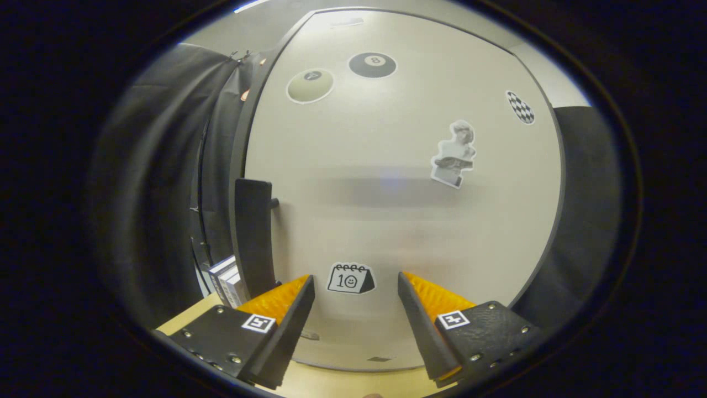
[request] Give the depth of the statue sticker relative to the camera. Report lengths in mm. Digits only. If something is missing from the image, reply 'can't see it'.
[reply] 119
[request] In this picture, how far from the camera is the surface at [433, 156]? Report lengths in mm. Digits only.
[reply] 120
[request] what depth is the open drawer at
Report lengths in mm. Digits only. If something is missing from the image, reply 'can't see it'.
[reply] can't see it
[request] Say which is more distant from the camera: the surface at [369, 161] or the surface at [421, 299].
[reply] surface at [369, 161]
